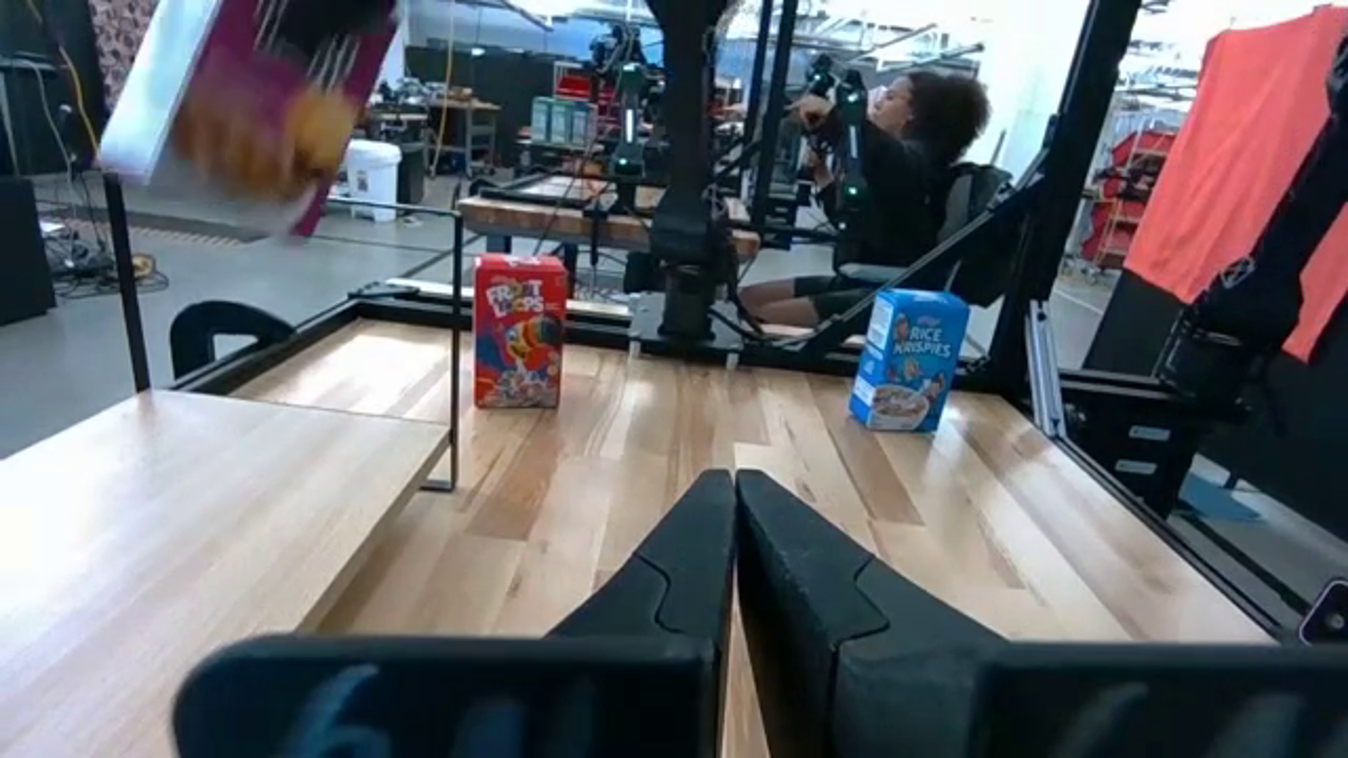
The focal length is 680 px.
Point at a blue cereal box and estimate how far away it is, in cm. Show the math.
Position in the image: (919, 318)
Edge pixels: (892, 429), (925, 292)
Size in pixels = √((925 - 892)² + (429 - 292)²) = 141 px
Real size ≈ 12.9 cm
Distance from the camera = focal length × real size / size in pixels = 680 × 12.9 / 141 = 62.2 cm
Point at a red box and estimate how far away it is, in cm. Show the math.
Position in the image: (517, 283)
Edge pixels: (520, 260), (520, 407)
Size in pixels = 407 - 260 = 147 px
Real size ≈ 12.6 cm
Distance from the camera = focal length × real size / size in pixels = 680 × 12.6 / 147 = 58.3 cm
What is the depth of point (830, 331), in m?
0.759
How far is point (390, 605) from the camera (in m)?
0.345
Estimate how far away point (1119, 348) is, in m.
3.392
